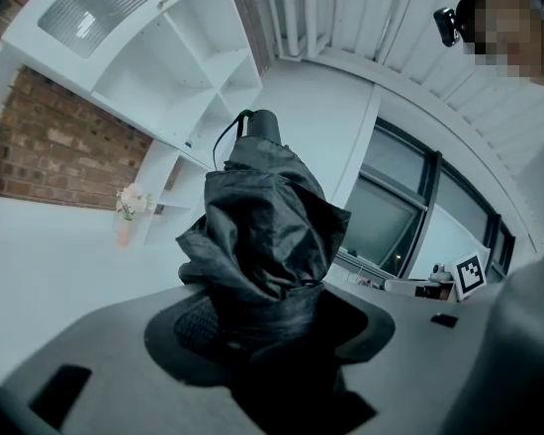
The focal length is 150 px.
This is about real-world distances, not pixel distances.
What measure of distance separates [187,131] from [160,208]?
0.598 m

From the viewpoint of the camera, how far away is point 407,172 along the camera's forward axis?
52.11 inches

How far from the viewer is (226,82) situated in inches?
30.07

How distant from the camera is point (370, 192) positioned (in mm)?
1324

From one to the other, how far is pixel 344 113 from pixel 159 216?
1.624 m

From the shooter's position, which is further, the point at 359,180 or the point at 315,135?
the point at 359,180

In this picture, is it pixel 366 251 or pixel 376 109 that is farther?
pixel 366 251

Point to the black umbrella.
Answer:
(264,219)

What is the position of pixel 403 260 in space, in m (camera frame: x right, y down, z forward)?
(1.294, 0.447, 1.190)

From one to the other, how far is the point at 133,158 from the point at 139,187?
0.300 meters

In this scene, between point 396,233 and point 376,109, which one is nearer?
point 376,109

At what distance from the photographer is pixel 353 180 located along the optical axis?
0.996 metres

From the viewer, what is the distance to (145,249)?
0.591 meters

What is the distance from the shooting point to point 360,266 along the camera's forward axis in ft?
3.991

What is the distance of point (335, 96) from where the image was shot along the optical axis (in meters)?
1.024

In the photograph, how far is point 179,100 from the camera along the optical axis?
1.734ft

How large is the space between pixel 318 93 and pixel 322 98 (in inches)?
2.73

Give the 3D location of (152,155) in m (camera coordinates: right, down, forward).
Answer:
(-0.575, -0.290, 0.566)
